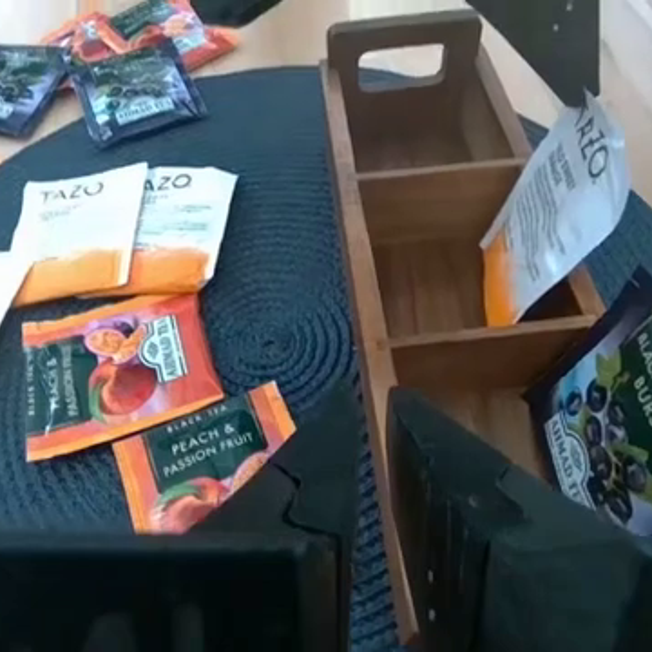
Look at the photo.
If the robot picked up the wooden tray at (439, 272), it would carry it to the dark blackcurrant sachet at (640, 426) by moving it to the right in the frame.
For the wooden tray at (439, 272) versus the dark blackcurrant sachet at (640, 426) in the camera frame, the vertical direction is up.
Pushing the dark blackcurrant sachet at (640, 426) to the wooden tray at (439, 272) moves it, in depth from the camera, farther
